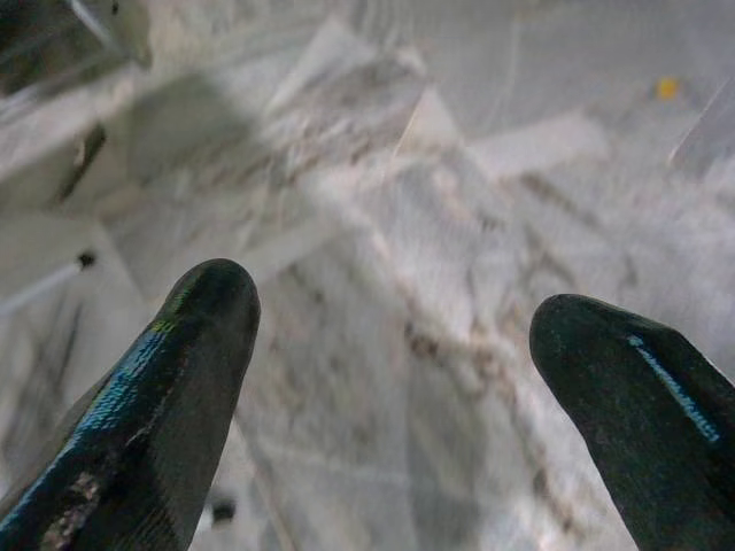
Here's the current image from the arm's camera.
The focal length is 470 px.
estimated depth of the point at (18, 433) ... 772mm
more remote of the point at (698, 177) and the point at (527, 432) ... The point at (698, 177)
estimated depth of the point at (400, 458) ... 704mm
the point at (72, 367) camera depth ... 805mm
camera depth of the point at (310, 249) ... 865mm
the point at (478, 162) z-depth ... 917mm
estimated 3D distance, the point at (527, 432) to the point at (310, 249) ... 475mm
